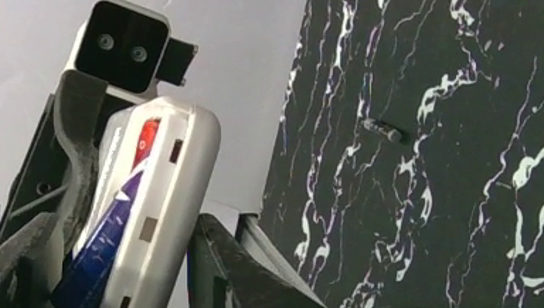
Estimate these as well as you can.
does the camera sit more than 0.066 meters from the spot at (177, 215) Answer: Yep.
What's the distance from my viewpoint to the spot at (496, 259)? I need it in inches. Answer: I'd say 16.4 inches.
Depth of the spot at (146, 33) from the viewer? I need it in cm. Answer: 30.6 centimeters or so.
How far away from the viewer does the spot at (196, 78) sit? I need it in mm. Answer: Looks like 702 millimeters.
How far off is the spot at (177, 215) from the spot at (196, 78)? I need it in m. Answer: About 0.594 meters.
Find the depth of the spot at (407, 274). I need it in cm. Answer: Depth: 49.0 centimeters.
